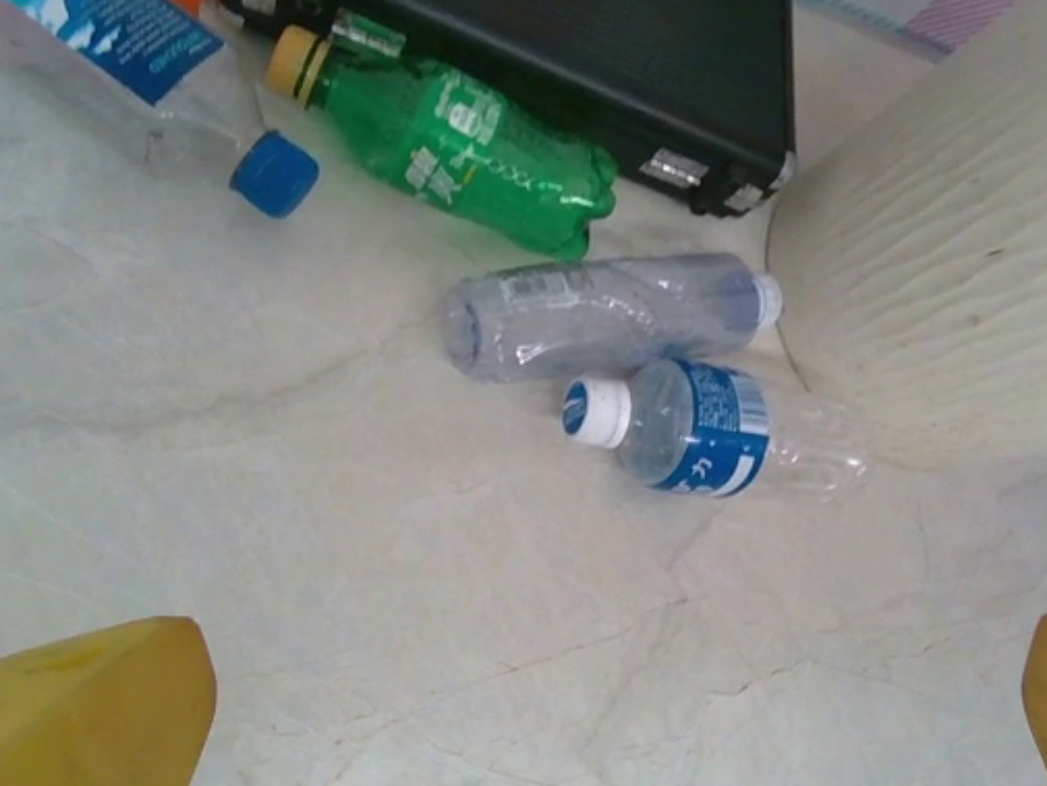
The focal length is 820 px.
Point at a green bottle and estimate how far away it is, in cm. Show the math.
Pixel: (467, 154)
Opposite edges: (277, 54), (603, 217)
Span in the image = sqrt((603 - 277)^2 + (217 - 54)^2) = 364 px
Physical span ≈ 15.8 cm
Depth = focal length * physical span / span in the image = 820 * 15.8 / 364 = 35.6 cm
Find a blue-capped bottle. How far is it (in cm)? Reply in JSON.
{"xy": [104, 21], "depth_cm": 29.2}
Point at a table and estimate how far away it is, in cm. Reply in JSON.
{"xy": [479, 641], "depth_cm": 34.8}
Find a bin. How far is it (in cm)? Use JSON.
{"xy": [954, 268], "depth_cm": 37.9}
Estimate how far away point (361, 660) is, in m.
0.322
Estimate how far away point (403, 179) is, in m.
0.365
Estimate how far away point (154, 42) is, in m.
0.298
